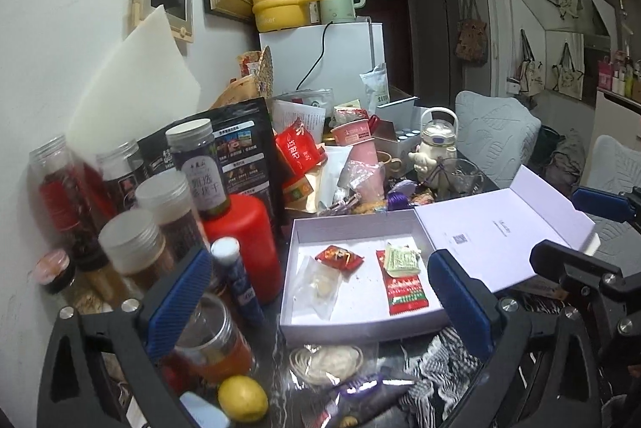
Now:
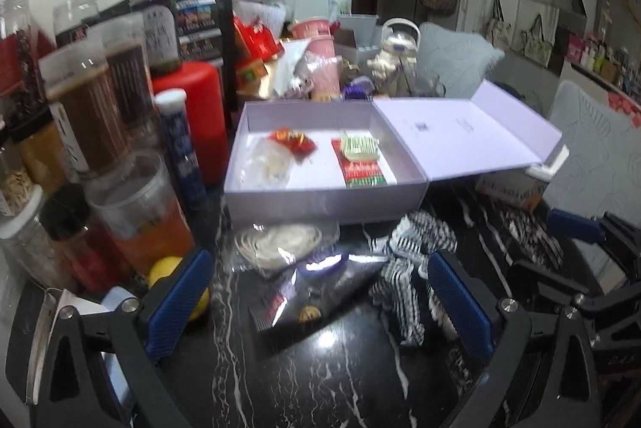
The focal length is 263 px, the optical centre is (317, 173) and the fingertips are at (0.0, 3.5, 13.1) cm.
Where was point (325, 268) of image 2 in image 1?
[362, 391]
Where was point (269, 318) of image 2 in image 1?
[317, 426]
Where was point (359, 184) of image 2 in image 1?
[400, 302]
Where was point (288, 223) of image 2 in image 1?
[335, 345]
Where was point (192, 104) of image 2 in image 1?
[245, 245]
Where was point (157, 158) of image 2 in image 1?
[221, 307]
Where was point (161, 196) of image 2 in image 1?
[227, 338]
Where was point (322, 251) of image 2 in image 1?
[362, 378]
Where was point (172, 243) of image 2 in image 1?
[237, 367]
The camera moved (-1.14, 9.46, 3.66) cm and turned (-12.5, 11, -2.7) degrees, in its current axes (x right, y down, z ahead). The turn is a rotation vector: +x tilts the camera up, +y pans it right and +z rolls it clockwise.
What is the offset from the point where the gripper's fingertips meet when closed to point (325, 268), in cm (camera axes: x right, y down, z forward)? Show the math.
Same point in image 1: (362, 391)
Lens distortion: too large to triangulate
Estimated depth ≈ 20.0 cm
Right of the camera ≈ 0.6 cm
Down from the camera ≈ 7.6 cm
Offset = (right, down, depth) − fingertips = (0.6, 7.6, 20.0) − (0.0, 3.5, 13.1) = (0.6, 4.1, 6.9) cm
Is that point where the fingertips would close? no
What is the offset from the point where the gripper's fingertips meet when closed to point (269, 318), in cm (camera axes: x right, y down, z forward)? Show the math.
Same point in image 1: (317, 426)
Lens distortion: too large to triangulate
Estimated depth ≈ 16.5 cm
Right of the camera ≈ -3.4 cm
Down from the camera ≈ 10.4 cm
Offset = (right, down, depth) − fingertips = (-3.4, 10.4, 16.5) − (0.0, 3.5, 13.1) = (-3.4, 6.9, 3.4) cm
Is that point where the fingertips would close? no
